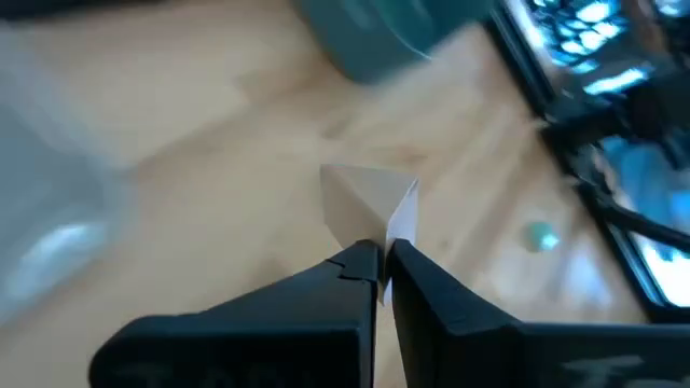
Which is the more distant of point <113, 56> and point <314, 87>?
point <314, 87>

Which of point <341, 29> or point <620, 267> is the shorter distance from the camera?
point <341, 29>

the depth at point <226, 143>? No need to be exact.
~248 millimeters

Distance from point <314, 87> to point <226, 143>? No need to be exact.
~99 millimeters

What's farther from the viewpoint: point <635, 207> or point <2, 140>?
point <635, 207>

